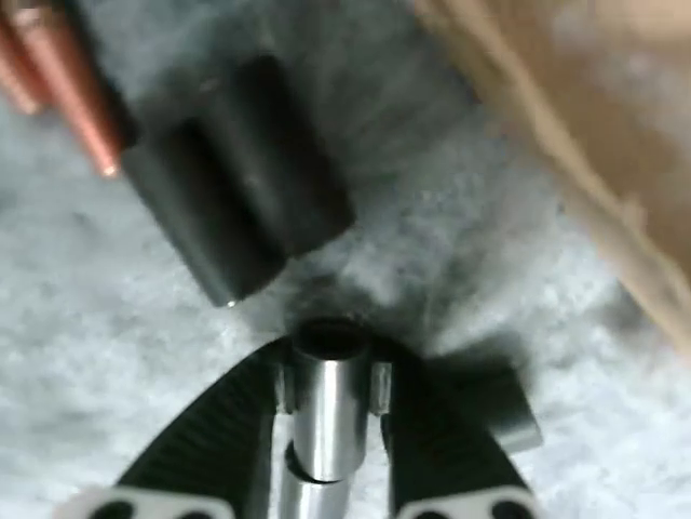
The estimated depth of point 500,48 from the camera is 0.072 m.
Measured from the camera, the cardboard box at 561,141 is 0.077 m away.
Comparing point 505,167 and point 152,390, the more distant object is point 152,390.
The distance from the cardboard box at 561,141 to the shiny metal sleeve at 327,407 is 0.063 m.
A straight line from point 500,48 to point 152,390 would be 0.095 m long.
When point 529,160 and point 27,334 are compared by distance to the camera, the closer is point 529,160.
Comparing point 380,60 and the shiny metal sleeve at 327,407, the smaller distance from the camera belongs to point 380,60.
From the look of it, point 597,455 is 0.101 m from the camera.
